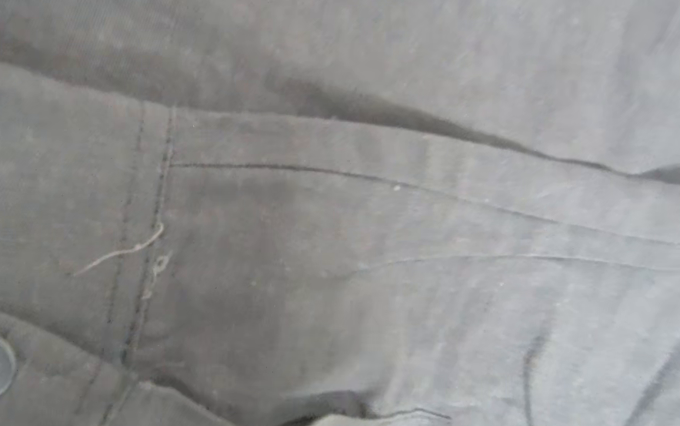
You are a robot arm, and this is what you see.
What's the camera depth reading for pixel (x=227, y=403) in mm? 122 mm
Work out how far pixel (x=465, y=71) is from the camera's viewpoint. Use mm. 141 mm
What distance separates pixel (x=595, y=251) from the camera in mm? 164 mm
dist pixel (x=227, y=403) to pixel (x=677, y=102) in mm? 149 mm
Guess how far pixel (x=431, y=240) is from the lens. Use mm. 141 mm
